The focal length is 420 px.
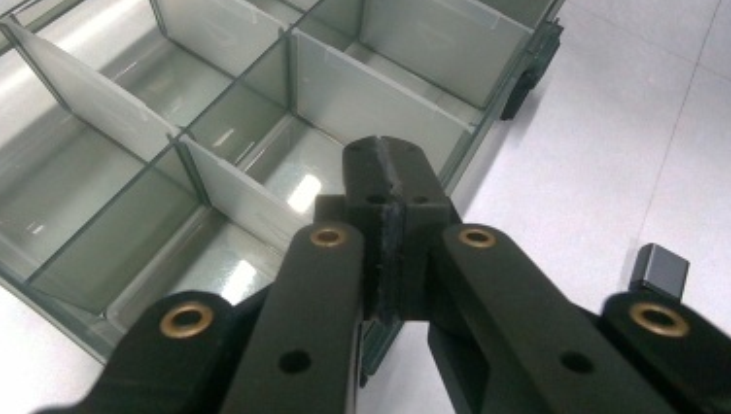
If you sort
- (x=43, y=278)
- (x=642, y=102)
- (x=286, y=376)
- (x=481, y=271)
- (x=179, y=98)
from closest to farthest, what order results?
(x=286, y=376)
(x=481, y=271)
(x=43, y=278)
(x=179, y=98)
(x=642, y=102)

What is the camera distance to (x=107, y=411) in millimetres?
43

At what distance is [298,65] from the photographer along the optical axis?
13.8 centimetres

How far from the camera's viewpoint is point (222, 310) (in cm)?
6.0

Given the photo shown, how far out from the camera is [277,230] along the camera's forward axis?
120mm

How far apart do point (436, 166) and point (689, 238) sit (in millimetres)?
107

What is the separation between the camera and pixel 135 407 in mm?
44

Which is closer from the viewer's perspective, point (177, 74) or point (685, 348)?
point (685, 348)

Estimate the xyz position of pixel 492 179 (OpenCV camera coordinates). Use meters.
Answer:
(0.049, -0.010, 0.164)

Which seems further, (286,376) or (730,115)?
(730,115)

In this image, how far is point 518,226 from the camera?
6.15 inches

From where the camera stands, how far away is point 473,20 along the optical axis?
0.146 metres

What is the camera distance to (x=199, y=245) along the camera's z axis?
0.448ft

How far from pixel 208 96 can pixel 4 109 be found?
73 mm

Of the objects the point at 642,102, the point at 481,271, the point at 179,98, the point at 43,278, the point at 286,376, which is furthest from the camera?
the point at 642,102

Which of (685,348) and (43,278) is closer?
(685,348)

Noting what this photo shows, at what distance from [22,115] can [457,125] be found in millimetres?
154

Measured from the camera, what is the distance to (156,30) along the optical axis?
0.565ft

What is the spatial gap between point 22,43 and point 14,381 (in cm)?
9.7

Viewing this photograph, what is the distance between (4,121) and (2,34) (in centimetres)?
4.7

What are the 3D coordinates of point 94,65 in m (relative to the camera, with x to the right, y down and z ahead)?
(-0.106, -0.056, 0.161)

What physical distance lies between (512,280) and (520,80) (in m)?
0.110

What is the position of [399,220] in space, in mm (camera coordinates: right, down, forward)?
(7, 3, 82)
